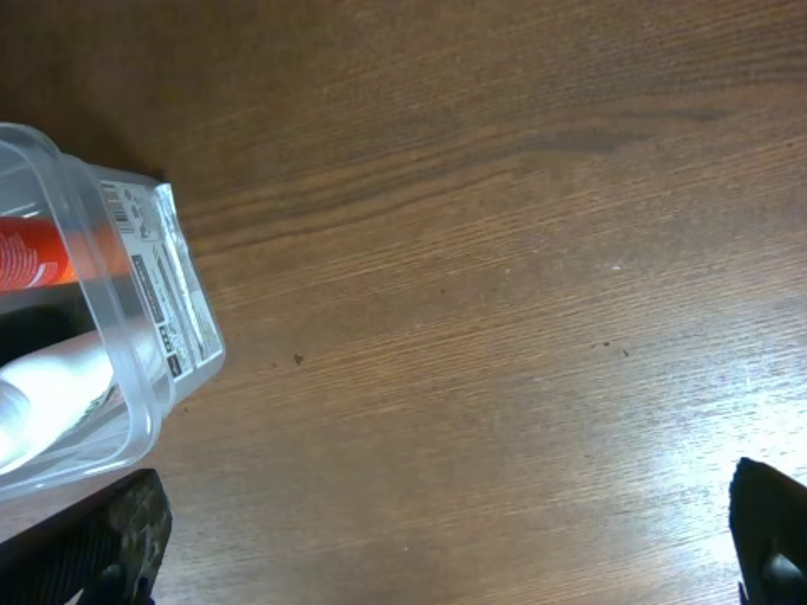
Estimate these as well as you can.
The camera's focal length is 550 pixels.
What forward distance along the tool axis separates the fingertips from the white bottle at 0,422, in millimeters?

83

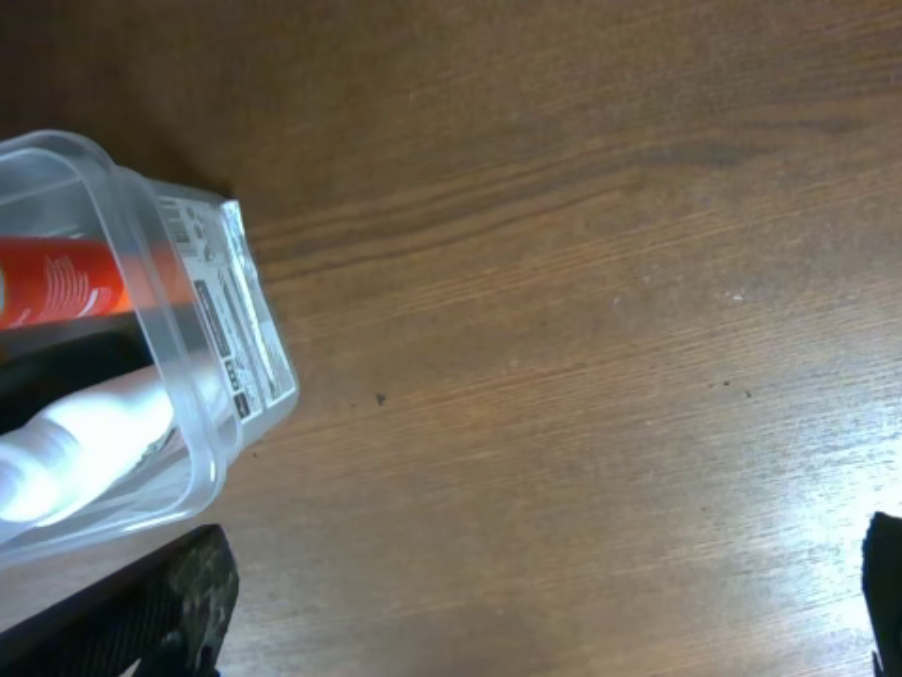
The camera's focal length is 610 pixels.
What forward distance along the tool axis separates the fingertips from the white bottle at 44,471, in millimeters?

83

